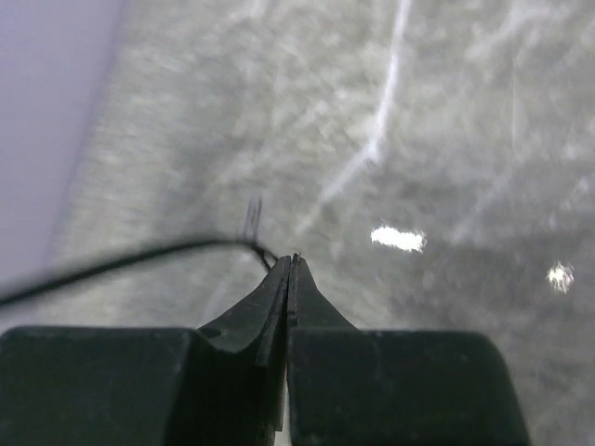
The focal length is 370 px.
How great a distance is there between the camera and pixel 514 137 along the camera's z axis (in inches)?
5.96

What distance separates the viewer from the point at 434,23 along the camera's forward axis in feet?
0.615

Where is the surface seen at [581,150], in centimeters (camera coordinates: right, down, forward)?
(10.3, -2.6, 13.5)

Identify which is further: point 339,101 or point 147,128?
point 147,128

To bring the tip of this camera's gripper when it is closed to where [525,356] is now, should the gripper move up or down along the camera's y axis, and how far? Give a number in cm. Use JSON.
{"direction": "down", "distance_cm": 3.1}

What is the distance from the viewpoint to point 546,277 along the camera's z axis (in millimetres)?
134

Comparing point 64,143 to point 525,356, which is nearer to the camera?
point 525,356

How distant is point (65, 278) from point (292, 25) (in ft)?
1.387

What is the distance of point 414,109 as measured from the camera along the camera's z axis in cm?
18.5

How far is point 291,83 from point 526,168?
0.533 ft

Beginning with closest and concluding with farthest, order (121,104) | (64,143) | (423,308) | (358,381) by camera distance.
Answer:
(358,381) < (423,308) < (121,104) < (64,143)

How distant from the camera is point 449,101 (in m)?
0.173

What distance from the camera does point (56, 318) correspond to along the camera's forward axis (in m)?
0.461

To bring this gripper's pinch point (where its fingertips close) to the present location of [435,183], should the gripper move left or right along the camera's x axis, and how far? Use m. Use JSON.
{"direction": "right", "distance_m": 0.066}

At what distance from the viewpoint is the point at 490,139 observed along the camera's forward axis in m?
0.158

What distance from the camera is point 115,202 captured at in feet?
1.343

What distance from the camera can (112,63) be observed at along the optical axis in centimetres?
51.8

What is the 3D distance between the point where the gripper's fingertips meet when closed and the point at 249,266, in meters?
0.098

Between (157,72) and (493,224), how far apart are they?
39.2 cm

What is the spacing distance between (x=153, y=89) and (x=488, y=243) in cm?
38.4

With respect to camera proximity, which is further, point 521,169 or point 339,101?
point 339,101

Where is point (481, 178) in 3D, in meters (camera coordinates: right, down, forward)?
(0.076, -0.018, 0.157)

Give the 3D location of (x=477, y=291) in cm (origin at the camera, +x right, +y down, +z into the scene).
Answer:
(7.1, 2.9, 14.9)

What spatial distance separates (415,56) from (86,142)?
1.632ft

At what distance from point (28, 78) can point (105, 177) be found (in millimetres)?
172

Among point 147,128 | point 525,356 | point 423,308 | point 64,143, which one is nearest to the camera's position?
point 525,356

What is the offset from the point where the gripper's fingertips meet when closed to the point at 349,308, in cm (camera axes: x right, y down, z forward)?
(2.8, 2.6, 3.7)
